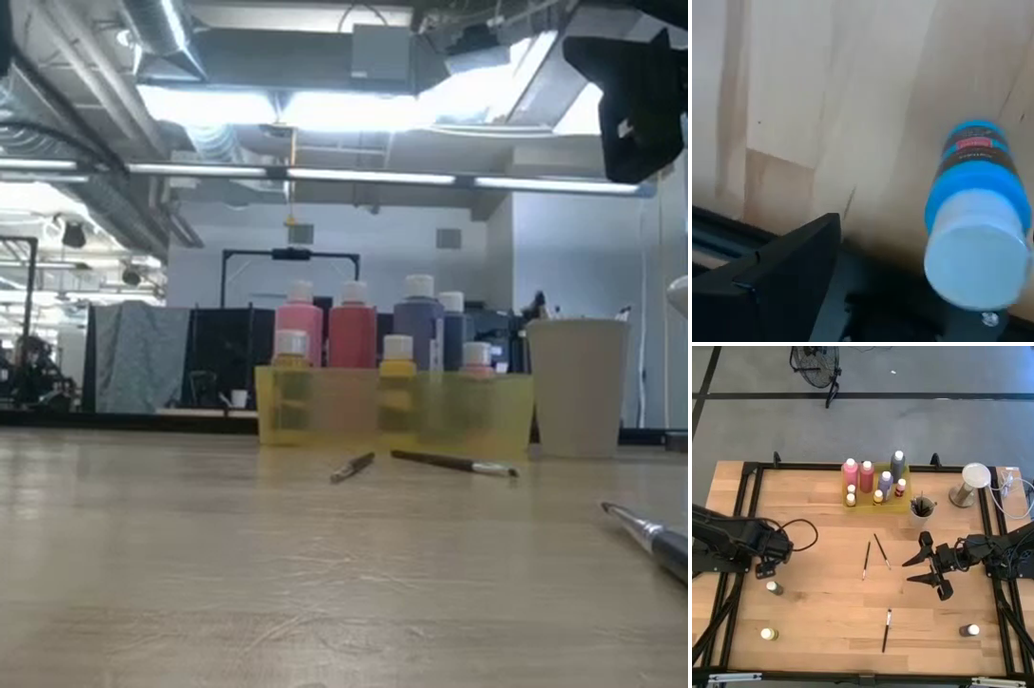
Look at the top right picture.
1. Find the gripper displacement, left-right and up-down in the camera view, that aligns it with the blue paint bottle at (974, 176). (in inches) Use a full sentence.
The alignment correction needed for the blue paint bottle at (974, 176) in the gripper's own frame is 0.4 in to the right and 0.9 in up.
